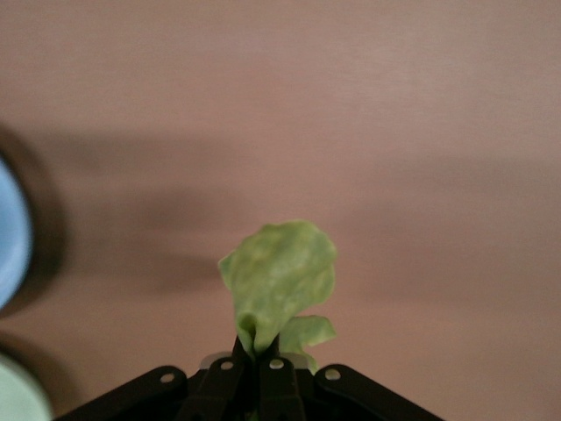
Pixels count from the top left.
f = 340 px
**Question:** More than 500 mm between the camera and the spot at pixel <22, 81>?
**Answer:** No.

**Question:** Next, the distance between the spot at pixel <96, 238> and the spot at pixel <22, 81>. A rough figure will do.
**Answer:** Roughly 127 mm.

**Question:** How much farther away does the spot at pixel <25, 129> sit than the spot at pixel <309, 384>? A rough figure will do.
**Answer:** Roughly 139 mm.

**Question:** Do you think the spot at pixel <251, 92> or the spot at pixel <269, 296> is closer to the camera?
**Answer:** The spot at pixel <269, 296>.

**Question:** I'd like the distance from the camera to the spot at pixel <96, 238>. A rough figure will do.
**Answer:** Roughly 282 mm.

**Question:** Depth to the spot at pixel <324, 137>, please. A rough figure will do.
**Answer:** Roughly 274 mm.

**Question:** Report the point-to-point distance between the spot at pixel <309, 384> and the spot at pixel <269, 296>. A rough figure will do.
**Answer:** Roughly 63 mm.

**Question:** distance the spot at pixel <251, 92> and the spot at pixel <25, 129>
A rough figure will do.
**Answer:** Roughly 171 mm.

